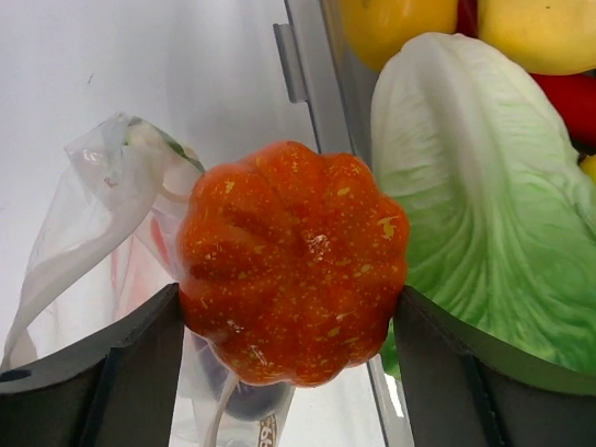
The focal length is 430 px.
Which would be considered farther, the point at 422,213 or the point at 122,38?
the point at 122,38

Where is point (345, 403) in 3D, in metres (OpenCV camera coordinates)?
(0.034, 0.130, 0.303)

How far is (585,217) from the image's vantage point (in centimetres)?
17.6

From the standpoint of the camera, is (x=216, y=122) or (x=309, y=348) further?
(x=216, y=122)

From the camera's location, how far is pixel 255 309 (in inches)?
4.74

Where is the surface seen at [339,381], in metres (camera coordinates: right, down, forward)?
(0.029, 0.113, 0.302)

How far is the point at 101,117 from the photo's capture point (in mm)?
310

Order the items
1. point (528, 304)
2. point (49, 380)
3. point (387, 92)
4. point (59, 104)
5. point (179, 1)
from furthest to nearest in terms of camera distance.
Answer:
point (59, 104), point (179, 1), point (387, 92), point (528, 304), point (49, 380)

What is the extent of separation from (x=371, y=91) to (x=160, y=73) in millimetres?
150

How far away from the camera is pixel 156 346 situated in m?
0.109

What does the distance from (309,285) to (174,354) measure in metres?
0.045

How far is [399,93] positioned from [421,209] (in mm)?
52

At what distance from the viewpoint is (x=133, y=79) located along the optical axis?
30.1 centimetres

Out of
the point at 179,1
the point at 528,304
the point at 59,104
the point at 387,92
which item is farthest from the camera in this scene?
the point at 59,104

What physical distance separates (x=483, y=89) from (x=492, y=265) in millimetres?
73

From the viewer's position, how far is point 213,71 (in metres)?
0.289

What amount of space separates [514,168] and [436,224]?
0.038 m

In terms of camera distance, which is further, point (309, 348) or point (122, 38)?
point (122, 38)

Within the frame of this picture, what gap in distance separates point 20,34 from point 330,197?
0.311 m

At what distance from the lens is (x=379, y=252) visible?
0.130 metres

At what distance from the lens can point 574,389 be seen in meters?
0.061

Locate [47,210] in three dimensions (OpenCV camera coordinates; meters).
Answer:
(-0.192, -0.010, 0.326)

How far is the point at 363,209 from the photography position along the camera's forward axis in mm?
129
